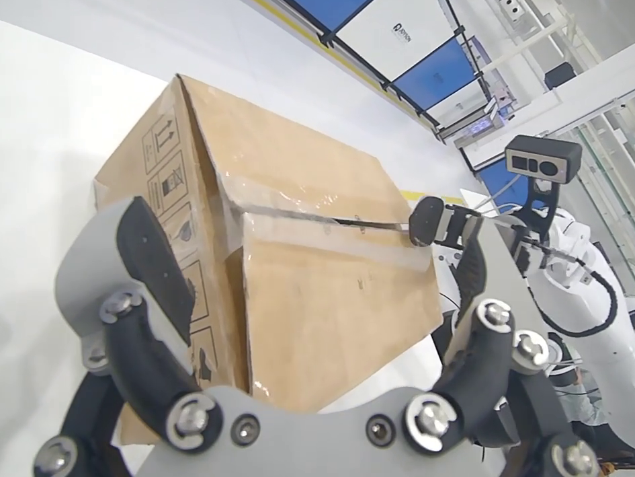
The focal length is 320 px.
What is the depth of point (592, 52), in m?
4.788
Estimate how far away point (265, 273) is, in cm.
20.0
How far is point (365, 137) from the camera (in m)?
2.906
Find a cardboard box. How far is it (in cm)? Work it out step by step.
Pixel: (308, 299)
Edges: (179, 76), (356, 385)
Size in the image = √((356 - 179)² + (385 - 76)²) = 356 px
Physical size ≈ 25.9 cm
Depth = focal length × physical size / size in the image = 320 × 25.9 / 356 = 23.3 cm
